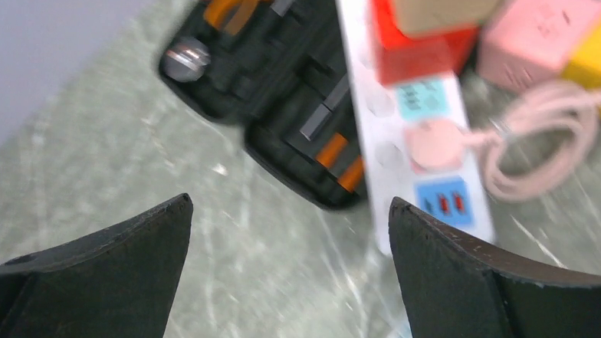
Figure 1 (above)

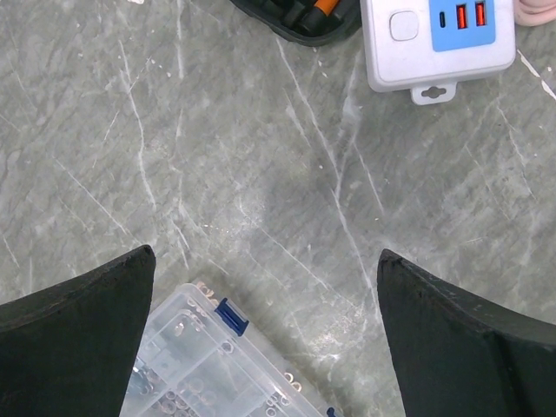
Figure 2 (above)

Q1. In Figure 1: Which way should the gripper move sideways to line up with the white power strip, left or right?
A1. right

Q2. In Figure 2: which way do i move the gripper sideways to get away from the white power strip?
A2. left

